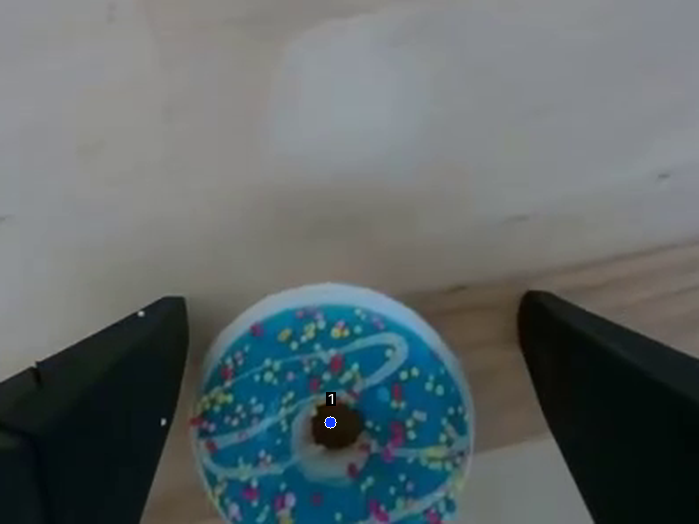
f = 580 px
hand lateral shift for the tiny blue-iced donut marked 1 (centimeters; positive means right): -0.7
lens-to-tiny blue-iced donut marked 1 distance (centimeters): 8.5
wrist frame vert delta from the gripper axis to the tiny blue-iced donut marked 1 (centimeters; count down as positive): +0.1
